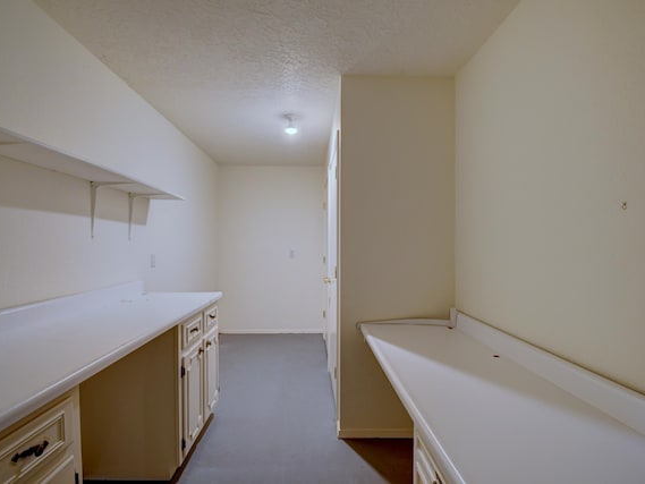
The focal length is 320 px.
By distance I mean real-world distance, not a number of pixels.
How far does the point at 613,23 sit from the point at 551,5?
346 millimetres

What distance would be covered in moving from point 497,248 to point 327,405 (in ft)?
5.76

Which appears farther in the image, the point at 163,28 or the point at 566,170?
the point at 163,28

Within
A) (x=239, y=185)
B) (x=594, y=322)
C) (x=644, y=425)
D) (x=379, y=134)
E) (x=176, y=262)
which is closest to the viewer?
(x=644, y=425)

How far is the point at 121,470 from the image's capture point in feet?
5.54

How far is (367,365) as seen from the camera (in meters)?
2.12

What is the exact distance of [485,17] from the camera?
1554 mm

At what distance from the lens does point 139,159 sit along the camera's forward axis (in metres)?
2.34

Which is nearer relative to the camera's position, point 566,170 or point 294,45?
point 566,170

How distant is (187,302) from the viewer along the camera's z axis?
210cm

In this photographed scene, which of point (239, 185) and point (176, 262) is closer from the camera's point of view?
point (176, 262)

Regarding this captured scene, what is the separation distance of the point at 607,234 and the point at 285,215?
381 cm

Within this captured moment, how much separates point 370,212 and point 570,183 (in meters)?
1.09

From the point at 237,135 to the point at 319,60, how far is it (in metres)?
1.58

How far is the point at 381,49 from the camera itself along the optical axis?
1.81 metres

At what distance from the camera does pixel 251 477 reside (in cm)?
175

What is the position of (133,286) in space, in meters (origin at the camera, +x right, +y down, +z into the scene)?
(-1.32, 0.31, 2.23)

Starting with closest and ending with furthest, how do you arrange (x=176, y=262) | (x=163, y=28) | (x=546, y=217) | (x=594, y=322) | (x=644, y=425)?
(x=644, y=425) → (x=594, y=322) → (x=546, y=217) → (x=163, y=28) → (x=176, y=262)

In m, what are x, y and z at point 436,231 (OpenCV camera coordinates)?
(0.75, -0.07, 2.13)

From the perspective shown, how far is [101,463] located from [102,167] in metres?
1.54

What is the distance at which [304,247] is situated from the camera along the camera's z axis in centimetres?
455

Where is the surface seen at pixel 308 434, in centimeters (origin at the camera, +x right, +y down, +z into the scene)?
(-9, 129, 216)

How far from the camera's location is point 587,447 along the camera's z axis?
0.82 metres
